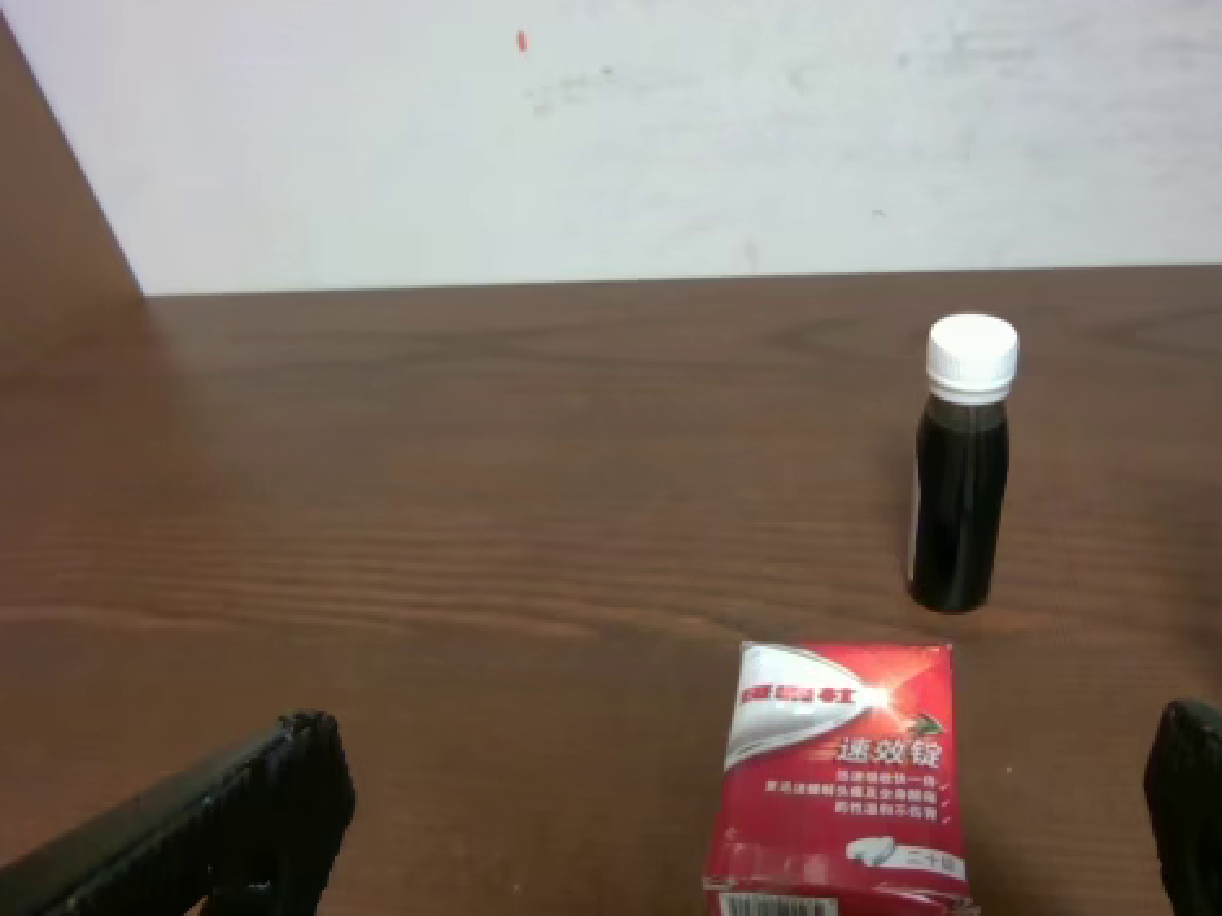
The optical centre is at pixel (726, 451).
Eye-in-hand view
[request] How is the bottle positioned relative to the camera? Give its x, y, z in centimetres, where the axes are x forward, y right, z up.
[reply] (28.9, 8.0, 0.7)
